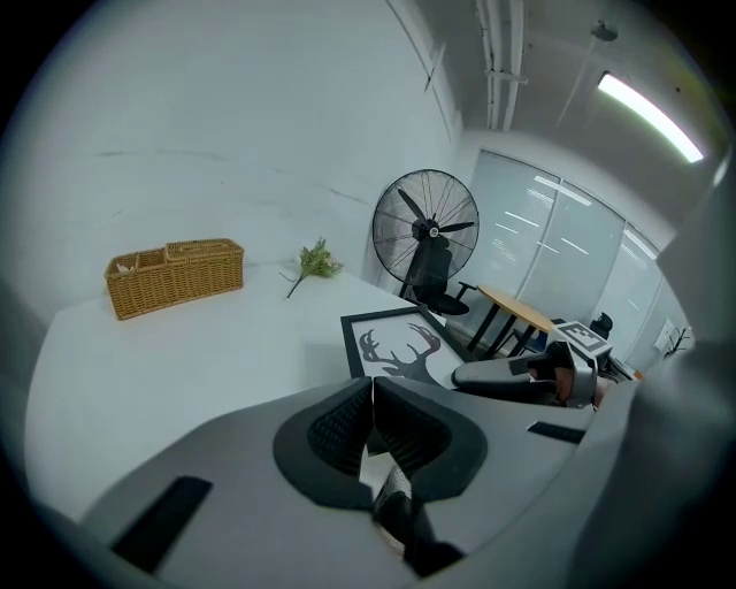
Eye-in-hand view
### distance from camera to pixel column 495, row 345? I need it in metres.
About 1.800m.

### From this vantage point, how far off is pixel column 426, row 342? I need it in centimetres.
21.7cm.

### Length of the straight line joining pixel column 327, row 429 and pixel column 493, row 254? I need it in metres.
roughly 2.440m

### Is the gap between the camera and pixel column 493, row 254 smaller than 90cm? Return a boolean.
false

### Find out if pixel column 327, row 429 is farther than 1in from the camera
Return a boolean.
true

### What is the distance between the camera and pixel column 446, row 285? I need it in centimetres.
About 211.0cm from the camera.

